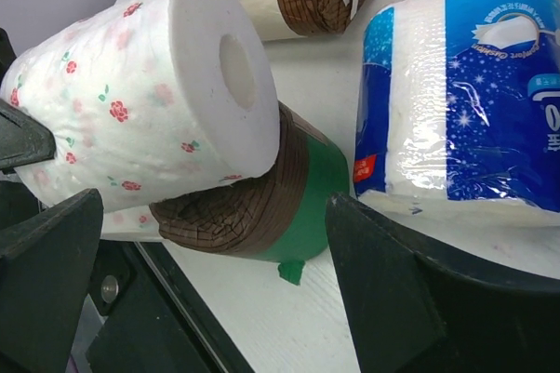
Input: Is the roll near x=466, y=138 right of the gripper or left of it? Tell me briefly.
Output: To center on the roll near x=466, y=138, the arm must translate right.
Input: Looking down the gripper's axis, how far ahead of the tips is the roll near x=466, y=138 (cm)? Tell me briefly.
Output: The approach depth from the fingertips to the roll near x=466, y=138 is about 4.0 cm.
